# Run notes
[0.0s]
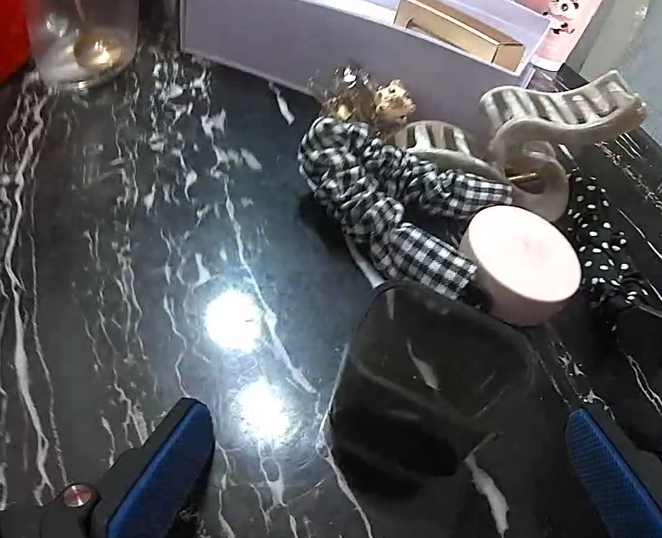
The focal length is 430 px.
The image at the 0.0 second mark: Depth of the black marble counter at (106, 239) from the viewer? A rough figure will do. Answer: 16 cm.
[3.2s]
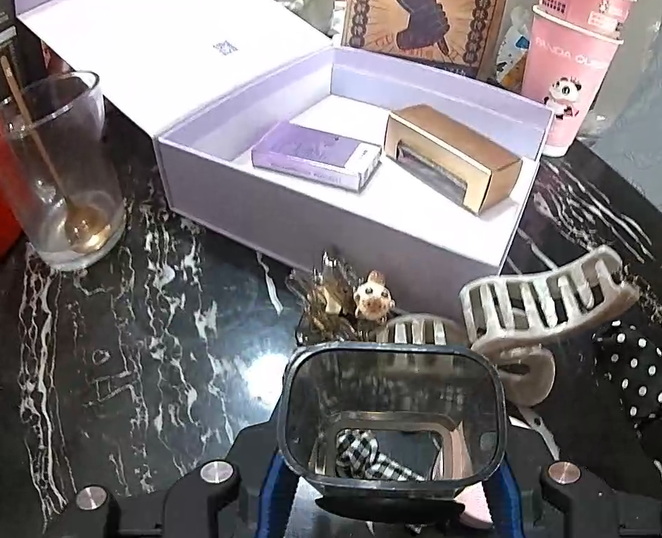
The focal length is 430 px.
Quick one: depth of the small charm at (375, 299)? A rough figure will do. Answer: 20 cm.
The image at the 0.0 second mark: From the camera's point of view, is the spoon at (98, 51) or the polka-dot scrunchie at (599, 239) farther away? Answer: The spoon.
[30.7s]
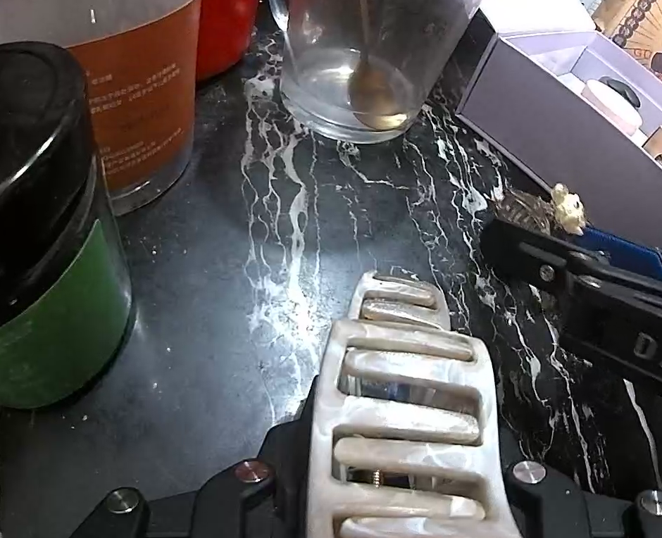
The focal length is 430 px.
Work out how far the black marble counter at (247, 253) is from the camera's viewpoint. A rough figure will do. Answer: 15 cm.
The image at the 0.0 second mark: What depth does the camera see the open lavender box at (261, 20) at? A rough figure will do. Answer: 22 cm.
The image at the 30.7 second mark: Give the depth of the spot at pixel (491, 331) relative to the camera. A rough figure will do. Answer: 16 cm.
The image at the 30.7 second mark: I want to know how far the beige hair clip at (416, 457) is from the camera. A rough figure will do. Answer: 7 cm.
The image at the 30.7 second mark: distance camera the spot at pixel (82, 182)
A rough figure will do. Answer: 8 cm.
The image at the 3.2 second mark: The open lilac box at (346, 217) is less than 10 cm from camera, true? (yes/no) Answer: No.
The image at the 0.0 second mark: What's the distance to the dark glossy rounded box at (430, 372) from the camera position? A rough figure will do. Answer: 14 cm.
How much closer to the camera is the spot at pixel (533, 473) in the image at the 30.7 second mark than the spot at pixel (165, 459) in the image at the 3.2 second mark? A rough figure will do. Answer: 11 cm.
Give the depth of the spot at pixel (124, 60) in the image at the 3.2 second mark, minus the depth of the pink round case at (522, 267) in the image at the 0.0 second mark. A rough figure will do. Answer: 13 cm.
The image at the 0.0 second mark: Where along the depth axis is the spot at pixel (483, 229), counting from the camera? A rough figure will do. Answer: 16 cm.
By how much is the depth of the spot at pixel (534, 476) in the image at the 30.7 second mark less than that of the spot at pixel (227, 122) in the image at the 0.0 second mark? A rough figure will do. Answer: 14 cm.
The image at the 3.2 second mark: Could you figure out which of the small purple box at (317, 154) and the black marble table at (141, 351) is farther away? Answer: The small purple box.
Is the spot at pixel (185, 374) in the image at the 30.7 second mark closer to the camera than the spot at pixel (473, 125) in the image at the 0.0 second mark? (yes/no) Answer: Yes.
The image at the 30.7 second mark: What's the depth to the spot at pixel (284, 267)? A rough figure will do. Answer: 15 cm.
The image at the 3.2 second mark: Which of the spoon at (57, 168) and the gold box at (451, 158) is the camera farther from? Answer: The gold box.
